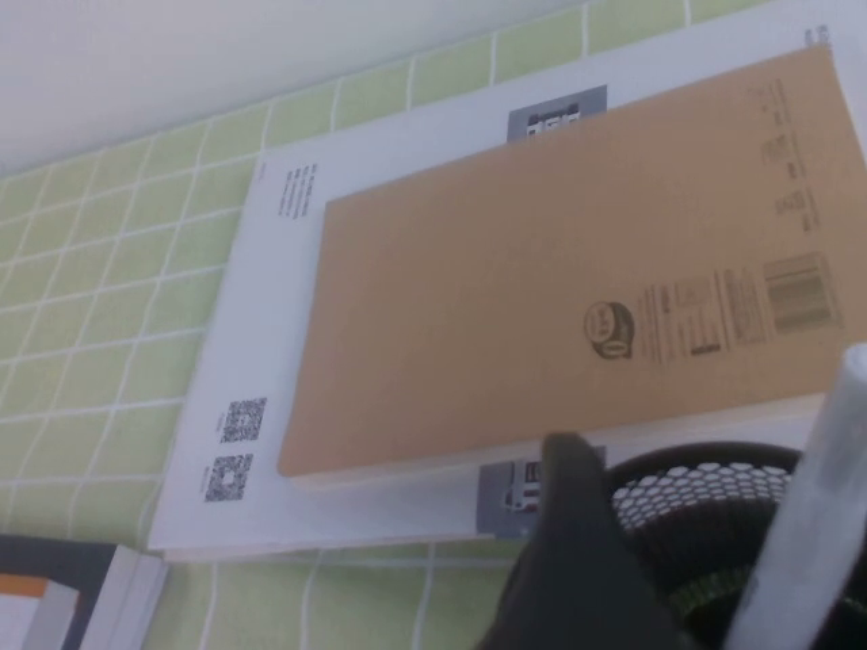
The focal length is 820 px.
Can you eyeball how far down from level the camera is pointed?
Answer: 49 deg
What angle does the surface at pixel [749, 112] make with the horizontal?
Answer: 5 deg
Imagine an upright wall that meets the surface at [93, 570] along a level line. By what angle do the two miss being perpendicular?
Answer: 3 deg
